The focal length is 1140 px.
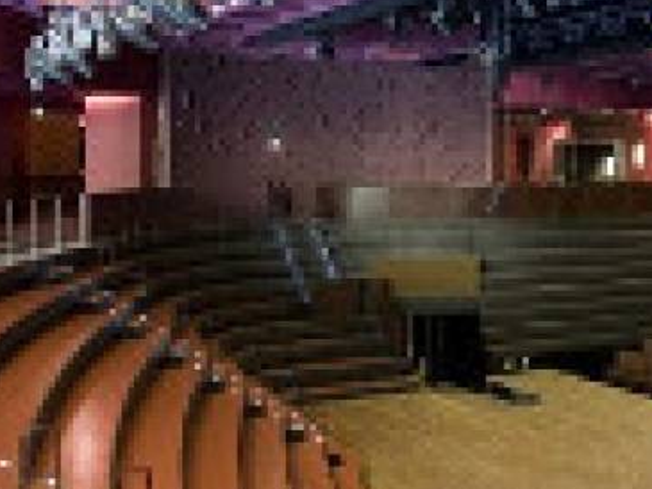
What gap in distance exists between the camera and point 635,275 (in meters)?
17.2

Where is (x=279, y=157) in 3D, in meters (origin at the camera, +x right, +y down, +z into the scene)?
(-0.76, -1.49, 19.90)

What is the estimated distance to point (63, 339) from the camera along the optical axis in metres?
9.27

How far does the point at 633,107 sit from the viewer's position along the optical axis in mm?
23192

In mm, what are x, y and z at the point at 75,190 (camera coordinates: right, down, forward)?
(-5217, -1193, 25402)

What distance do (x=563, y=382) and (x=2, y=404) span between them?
358 inches

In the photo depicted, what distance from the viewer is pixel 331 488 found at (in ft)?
30.5

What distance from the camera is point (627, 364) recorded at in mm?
15277

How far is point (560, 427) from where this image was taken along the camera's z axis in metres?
12.6

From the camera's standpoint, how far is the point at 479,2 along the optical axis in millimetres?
12465

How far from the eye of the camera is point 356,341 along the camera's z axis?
49.2ft

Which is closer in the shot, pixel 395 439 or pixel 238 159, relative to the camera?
pixel 395 439

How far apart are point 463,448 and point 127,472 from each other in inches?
205

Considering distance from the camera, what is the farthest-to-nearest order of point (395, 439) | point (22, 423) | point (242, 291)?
point (242, 291) > point (395, 439) > point (22, 423)

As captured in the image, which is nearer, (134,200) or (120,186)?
(134,200)

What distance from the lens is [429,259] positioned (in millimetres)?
16453

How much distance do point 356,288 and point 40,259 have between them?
5365 mm

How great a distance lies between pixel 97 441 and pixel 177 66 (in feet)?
40.0

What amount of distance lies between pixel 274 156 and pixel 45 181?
7198 mm

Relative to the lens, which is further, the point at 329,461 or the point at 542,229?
the point at 542,229

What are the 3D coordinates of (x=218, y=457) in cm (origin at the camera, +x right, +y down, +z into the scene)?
(-76, 156, 873)

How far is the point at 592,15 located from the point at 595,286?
5047 millimetres

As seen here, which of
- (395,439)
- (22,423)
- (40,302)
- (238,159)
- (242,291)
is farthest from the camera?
(238,159)
